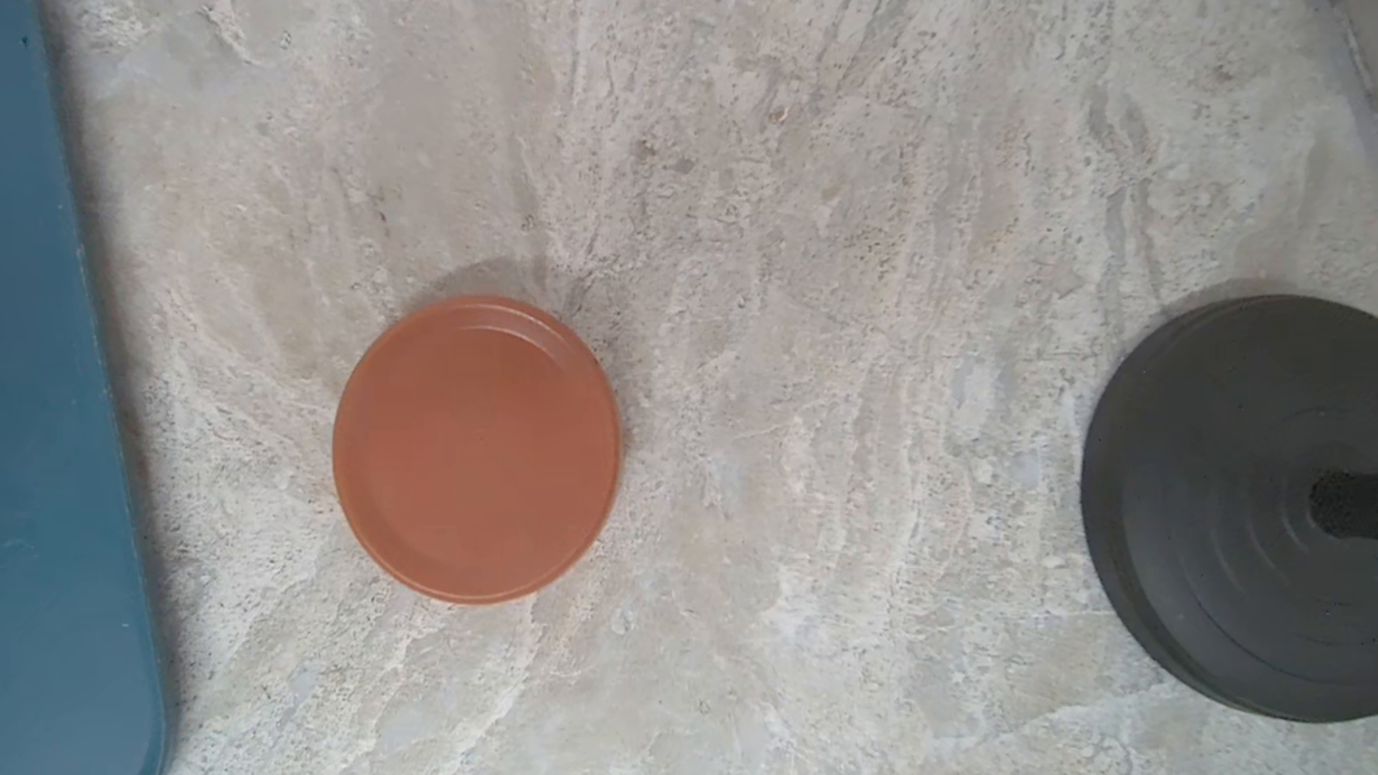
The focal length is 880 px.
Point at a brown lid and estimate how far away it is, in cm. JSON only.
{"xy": [476, 451], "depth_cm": 24.9}
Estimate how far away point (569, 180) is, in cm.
27.6
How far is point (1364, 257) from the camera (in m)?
0.27
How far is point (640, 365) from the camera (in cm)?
26.9
